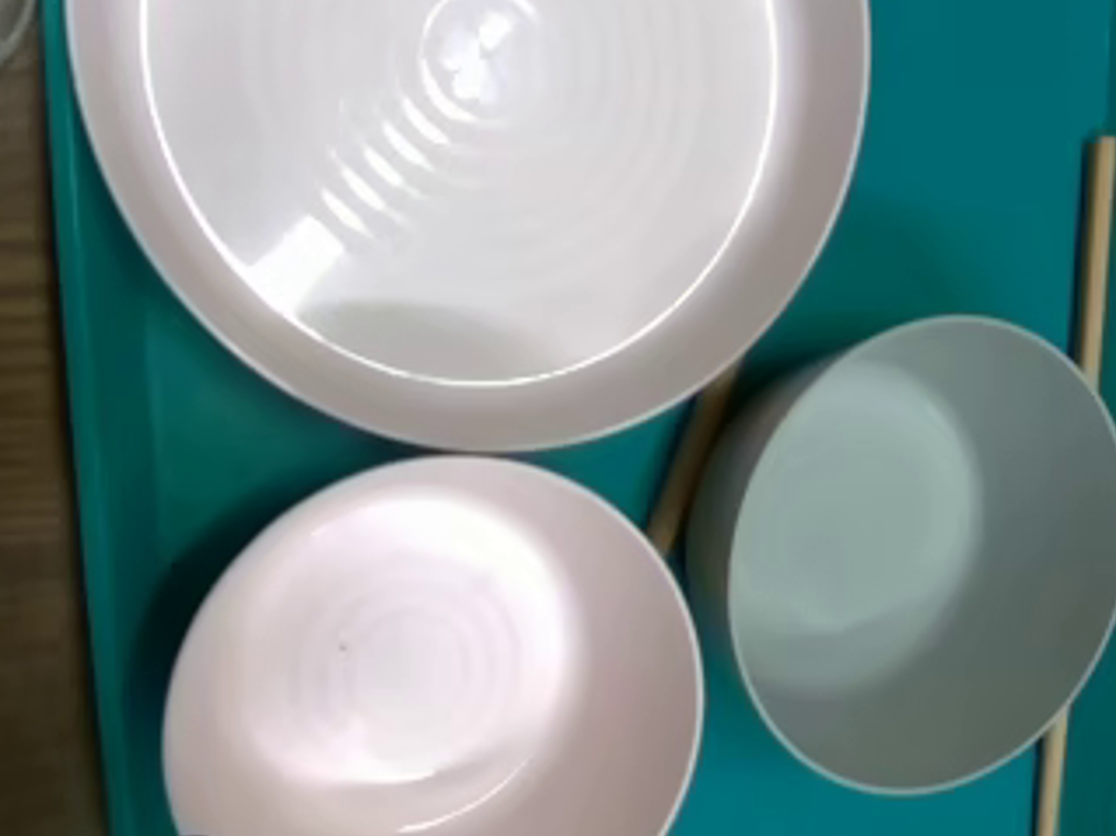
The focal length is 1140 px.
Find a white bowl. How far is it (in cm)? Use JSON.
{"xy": [474, 85], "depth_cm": 26.9}
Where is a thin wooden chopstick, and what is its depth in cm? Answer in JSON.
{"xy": [1103, 159], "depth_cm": 32.7}
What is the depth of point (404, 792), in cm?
29.1
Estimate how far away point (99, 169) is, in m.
0.242
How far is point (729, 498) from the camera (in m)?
0.278
